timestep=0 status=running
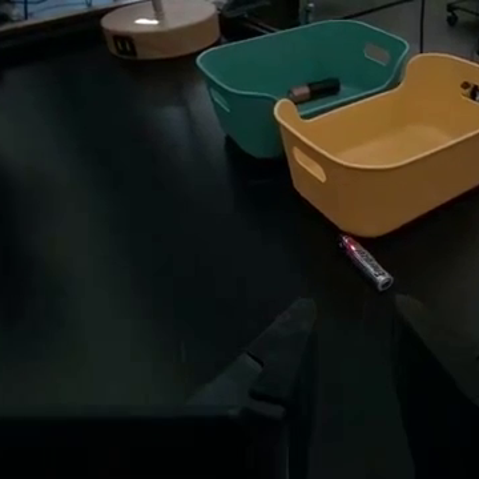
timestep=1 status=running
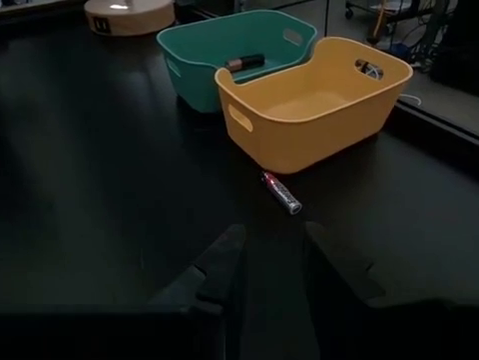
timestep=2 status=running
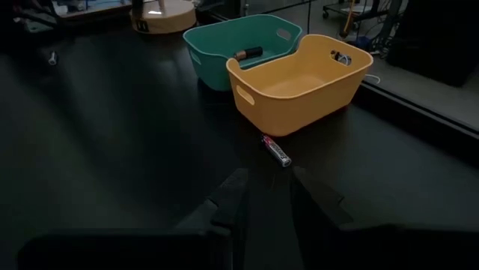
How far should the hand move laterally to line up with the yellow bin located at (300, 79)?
right: 7.4 centimeters
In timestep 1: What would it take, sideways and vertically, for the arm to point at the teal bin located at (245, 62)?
left: 0.1 centimeters, up: 5.2 centimeters
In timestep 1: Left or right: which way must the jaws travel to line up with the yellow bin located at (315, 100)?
right
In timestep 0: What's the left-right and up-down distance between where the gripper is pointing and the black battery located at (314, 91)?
left: 0.1 centimeters, up: 4.5 centimeters
